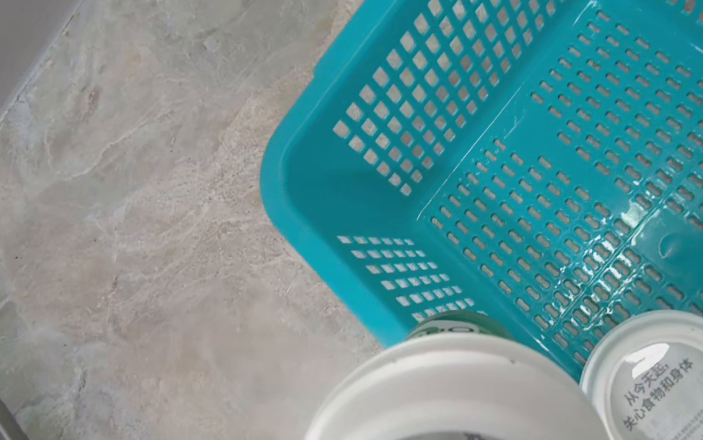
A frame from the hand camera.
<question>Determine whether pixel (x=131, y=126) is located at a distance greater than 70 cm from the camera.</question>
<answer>no</answer>
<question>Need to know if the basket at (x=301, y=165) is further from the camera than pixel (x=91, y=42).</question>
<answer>no</answer>
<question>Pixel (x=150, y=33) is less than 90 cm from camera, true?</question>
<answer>yes</answer>
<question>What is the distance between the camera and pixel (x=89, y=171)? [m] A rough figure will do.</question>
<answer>roughly 0.47 m</answer>
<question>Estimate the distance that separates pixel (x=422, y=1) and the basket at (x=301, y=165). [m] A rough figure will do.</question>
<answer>roughly 0.09 m</answer>
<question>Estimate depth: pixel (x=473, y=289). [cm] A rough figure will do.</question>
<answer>roughly 29 cm</answer>
